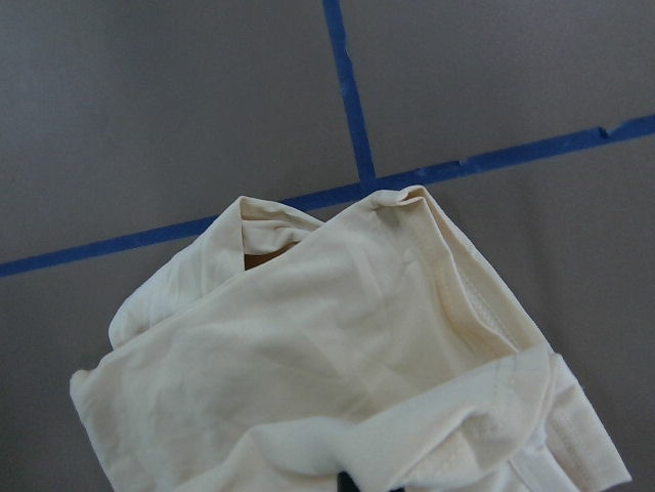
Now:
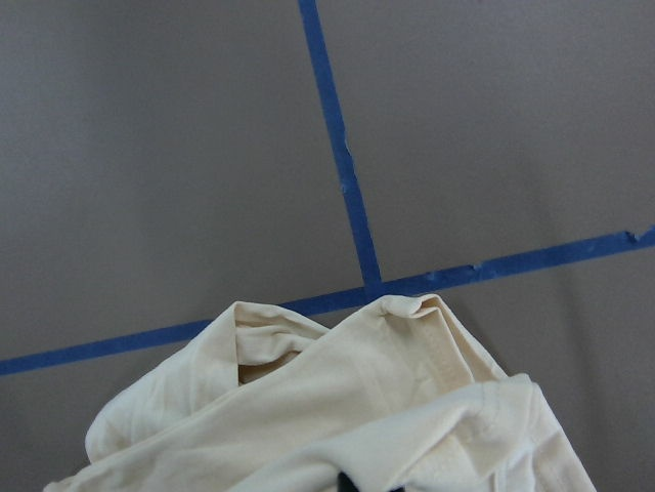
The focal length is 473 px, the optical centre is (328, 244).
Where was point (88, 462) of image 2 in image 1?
[111, 349]
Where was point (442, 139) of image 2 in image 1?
[435, 45]
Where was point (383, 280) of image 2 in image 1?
[376, 176]
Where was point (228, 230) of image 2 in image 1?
[236, 133]
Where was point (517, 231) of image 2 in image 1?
[500, 128]
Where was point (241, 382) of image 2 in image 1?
[246, 268]
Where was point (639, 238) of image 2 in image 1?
[610, 133]
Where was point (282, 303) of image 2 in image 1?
[284, 200]
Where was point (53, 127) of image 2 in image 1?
[75, 40]
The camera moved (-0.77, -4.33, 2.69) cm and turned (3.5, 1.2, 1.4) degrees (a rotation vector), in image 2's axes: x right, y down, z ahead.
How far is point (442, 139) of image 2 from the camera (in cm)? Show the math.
In image 1: (435, 45)
Lens distortion: small
With the camera's turn undone = (435, 45) rotated by (-3.5, -1.2, -1.4) degrees = (418, 77)
Disparity in y = 77 - 139 = -62 px
Pixels from centre = 77 - 244 = -167 px
Depth = (focal length × move down - pixels from centre × move ahead) / disparity = (473 × (-4.33) - (-167) × 2.69) / (-62) = (-2048.09 - (-449.23)) / (-62) = -1598.86 / (-62) = 25.8 cm
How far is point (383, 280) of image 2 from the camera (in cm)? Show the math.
In image 1: (376, 176)
Lens distortion: small
With the camera's turn undone = (376, 176) rotated by (-3.5, -1.2, -1.4) degrees = (364, 204)
Disparity in y = 204 - 280 = -76 px
Pixels from centre = 204 - 244 = -40 px
Depth = (focal length × move down - pixels from centre × move ahead) / disparity = (473 × (-4.33) - (-40) × 2.69) / (-76) = (-2048.09 - (-107.6)) / (-76) = -1940.49 / (-76) = 25.5 cm
